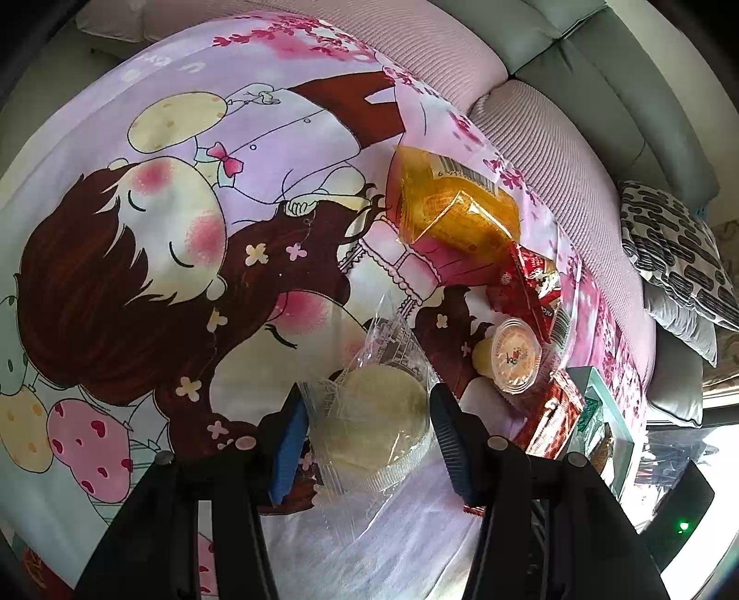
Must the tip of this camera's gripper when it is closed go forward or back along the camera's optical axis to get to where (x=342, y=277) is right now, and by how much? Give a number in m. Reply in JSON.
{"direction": "forward", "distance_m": 0.024}

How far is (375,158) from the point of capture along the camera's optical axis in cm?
16.9

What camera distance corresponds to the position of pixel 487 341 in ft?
0.58

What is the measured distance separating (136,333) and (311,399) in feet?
0.31

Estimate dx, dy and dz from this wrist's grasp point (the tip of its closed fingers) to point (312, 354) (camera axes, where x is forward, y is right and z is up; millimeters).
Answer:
(13, -29, 16)

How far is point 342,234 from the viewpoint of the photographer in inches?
6.15

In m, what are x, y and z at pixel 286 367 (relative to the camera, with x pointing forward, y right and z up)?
(0.137, -0.041, -0.025)

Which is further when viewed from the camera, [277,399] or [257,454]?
[277,399]

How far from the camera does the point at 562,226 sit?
11.93 inches

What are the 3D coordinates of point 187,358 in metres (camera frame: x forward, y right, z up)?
(0.117, -0.088, -0.020)

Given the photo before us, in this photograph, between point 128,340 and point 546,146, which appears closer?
point 128,340

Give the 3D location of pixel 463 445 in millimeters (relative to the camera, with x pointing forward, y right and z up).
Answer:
(76, 29, -39)

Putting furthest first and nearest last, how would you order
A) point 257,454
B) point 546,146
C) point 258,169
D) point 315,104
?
point 546,146
point 315,104
point 258,169
point 257,454

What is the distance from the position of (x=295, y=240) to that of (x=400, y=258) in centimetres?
6.5

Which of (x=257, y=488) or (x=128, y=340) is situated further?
(x=128, y=340)

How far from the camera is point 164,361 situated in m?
0.11

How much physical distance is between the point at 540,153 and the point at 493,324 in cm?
31.8

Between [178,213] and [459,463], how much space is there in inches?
6.59

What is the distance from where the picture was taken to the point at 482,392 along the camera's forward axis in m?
0.18

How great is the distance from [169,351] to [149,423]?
0.126ft

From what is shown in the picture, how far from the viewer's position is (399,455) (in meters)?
0.11

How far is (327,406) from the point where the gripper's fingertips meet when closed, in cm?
2.9

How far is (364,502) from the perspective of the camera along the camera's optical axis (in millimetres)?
140

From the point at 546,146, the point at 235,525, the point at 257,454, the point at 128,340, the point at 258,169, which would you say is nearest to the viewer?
the point at 235,525

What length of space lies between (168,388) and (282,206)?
113 millimetres

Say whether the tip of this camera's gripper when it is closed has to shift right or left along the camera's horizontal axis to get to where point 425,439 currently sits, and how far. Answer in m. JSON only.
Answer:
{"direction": "right", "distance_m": 0.025}

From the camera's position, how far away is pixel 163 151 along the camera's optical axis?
11.1cm
